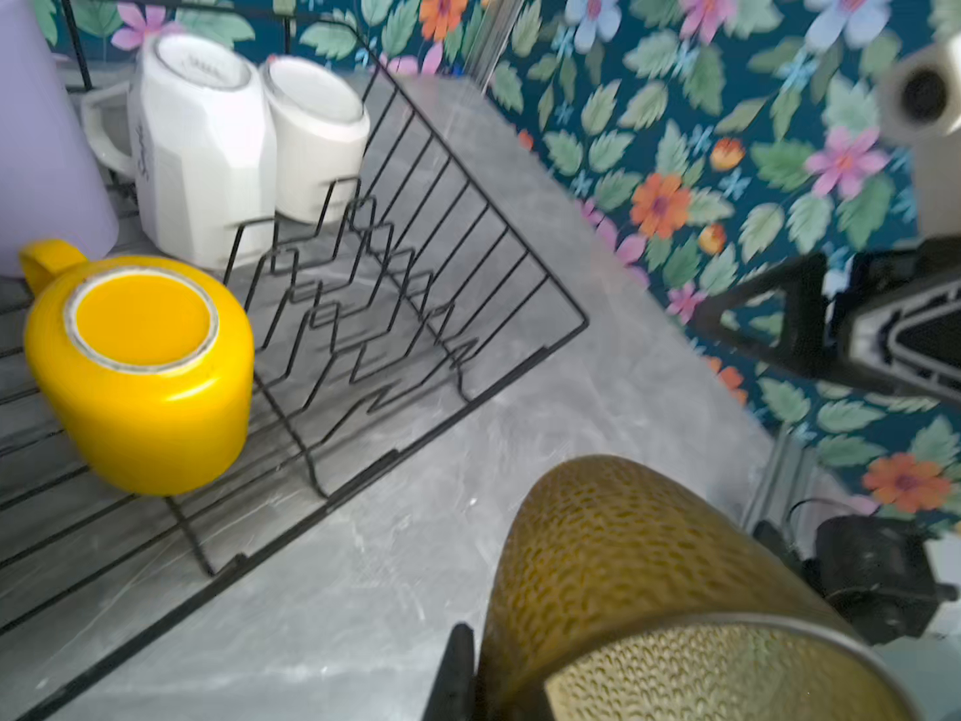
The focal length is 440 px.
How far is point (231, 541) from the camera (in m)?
0.268
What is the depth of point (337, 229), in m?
0.424
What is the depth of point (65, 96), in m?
0.227
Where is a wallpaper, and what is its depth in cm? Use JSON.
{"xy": [698, 113], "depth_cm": 57.7}
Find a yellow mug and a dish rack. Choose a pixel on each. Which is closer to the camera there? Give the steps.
Yellow mug: at (139, 345), depth ≈ 17.7 cm
Dish rack: at (406, 307), depth ≈ 42.2 cm
Compare the depths: 17.7 < 42.2
Closer: yellow mug
